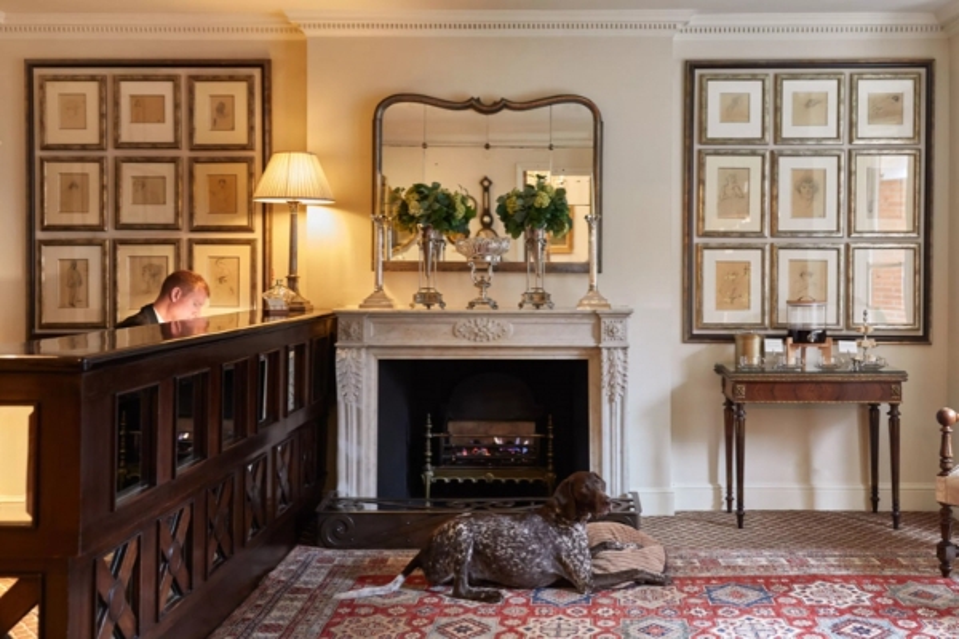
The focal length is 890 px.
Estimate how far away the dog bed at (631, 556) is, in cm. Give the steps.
Endpoints: (589, 545), (663, 546)
Actual size ≈ 31.6 cm
Size in pixels = sqrt((663 - 589)^2 + (546 - 545)^2) = 74 px
Depth = focal length * actual size / size in pixels = 890 * 31.6 / 74 = 380.1 cm
